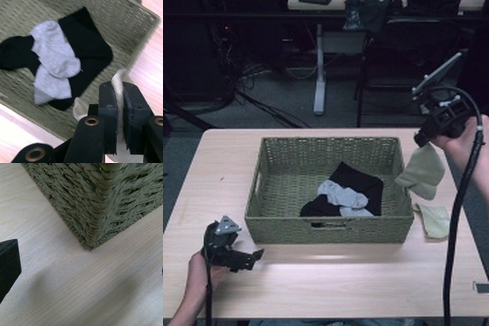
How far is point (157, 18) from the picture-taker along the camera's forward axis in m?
0.271

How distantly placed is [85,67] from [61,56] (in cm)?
5.6

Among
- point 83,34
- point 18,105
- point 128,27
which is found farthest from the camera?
point 83,34

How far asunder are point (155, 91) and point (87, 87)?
0.158 meters

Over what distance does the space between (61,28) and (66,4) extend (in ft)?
0.194

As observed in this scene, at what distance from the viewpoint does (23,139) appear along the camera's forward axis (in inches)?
14.87

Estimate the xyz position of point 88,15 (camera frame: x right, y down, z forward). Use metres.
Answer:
(0.017, -0.154, 0.395)

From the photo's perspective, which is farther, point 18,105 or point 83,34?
point 83,34

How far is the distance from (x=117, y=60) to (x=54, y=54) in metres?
0.139

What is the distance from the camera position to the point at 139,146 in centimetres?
7.4

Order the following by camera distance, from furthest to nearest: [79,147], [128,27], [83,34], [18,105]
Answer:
1. [83,34]
2. [128,27]
3. [18,105]
4. [79,147]

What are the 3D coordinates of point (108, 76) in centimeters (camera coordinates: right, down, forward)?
(6.3, -1.1, 37.7)

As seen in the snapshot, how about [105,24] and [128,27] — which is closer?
[128,27]

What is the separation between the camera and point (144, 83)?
0.376 m

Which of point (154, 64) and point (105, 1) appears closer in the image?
point (105, 1)

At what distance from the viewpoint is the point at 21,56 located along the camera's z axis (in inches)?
15.08

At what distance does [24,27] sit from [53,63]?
0.398ft

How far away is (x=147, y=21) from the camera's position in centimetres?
29.3

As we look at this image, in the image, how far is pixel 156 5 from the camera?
39.7cm

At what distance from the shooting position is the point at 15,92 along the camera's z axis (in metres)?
0.387

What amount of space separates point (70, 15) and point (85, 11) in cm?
3.7

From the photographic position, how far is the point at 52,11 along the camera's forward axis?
40.7 cm

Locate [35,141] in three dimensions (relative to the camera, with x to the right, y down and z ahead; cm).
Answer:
(-9.8, 13.0, 37.6)
